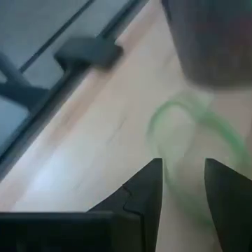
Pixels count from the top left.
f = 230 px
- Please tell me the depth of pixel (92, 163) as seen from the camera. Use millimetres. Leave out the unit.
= 133
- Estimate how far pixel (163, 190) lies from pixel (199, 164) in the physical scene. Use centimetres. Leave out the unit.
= 2
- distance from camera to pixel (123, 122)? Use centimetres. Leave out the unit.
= 14
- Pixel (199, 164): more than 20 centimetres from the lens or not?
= Nope
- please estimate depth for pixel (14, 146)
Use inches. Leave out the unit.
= 6
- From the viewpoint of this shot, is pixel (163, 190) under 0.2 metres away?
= Yep
